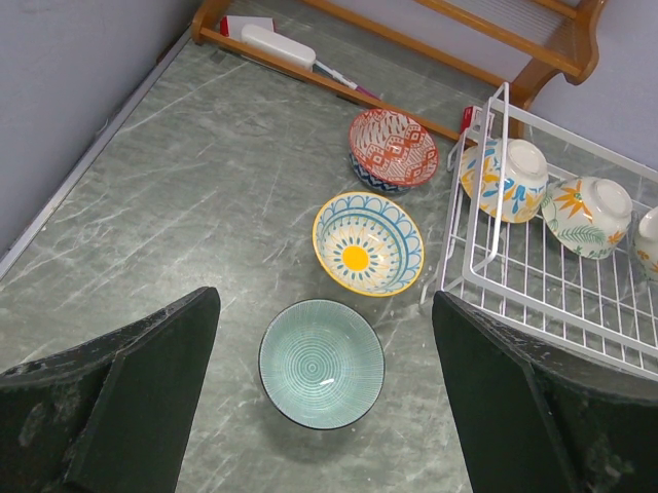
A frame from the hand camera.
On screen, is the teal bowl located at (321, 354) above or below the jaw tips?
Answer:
below
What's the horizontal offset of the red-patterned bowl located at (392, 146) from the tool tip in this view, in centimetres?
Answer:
right 7.9 centimetres
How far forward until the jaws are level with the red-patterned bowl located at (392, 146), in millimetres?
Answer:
about 372 millimetres
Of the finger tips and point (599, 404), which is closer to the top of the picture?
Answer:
the finger tips
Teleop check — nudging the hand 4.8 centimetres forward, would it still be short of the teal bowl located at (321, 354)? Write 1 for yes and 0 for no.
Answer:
1
